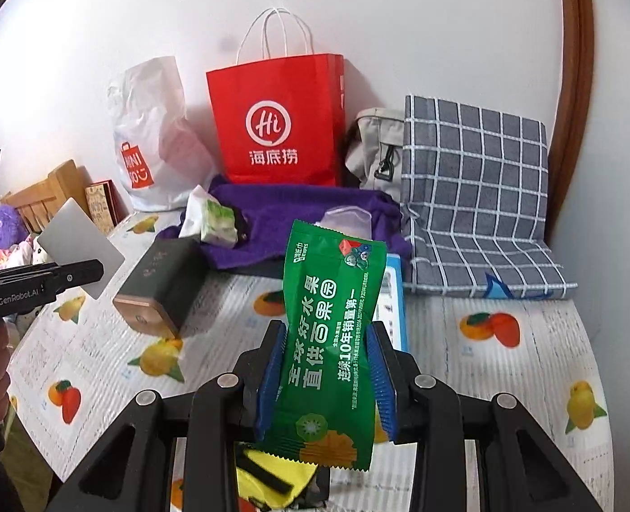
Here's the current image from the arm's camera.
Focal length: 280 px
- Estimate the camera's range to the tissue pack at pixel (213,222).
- Approx. 15.5 inches
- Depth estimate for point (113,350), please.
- Approx. 10.9 inches
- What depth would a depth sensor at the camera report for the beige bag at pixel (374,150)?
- Approx. 17.7 inches
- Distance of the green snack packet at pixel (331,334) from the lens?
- Approx. 4.6 inches
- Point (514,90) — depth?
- Approx. 14.9 inches
